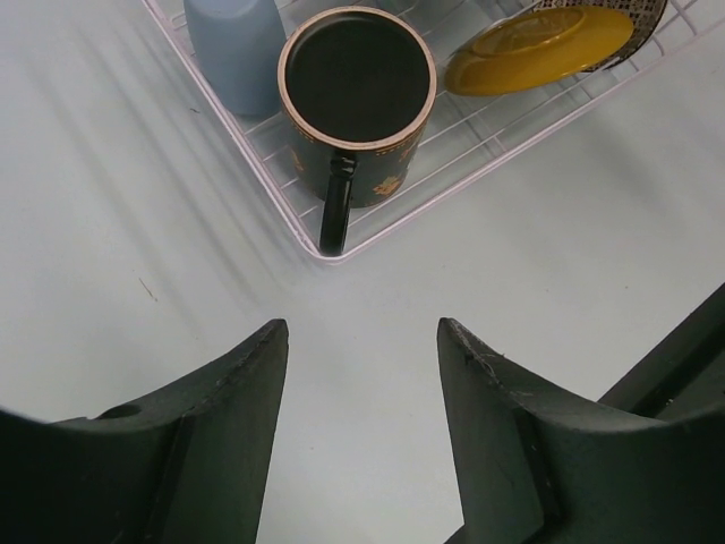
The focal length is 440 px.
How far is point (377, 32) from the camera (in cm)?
29.3
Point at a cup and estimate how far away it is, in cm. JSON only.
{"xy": [356, 70], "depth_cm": 28.7}
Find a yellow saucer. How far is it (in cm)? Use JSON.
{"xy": [545, 45], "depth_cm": 32.8}
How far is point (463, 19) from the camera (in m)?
0.45
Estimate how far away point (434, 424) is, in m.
0.37
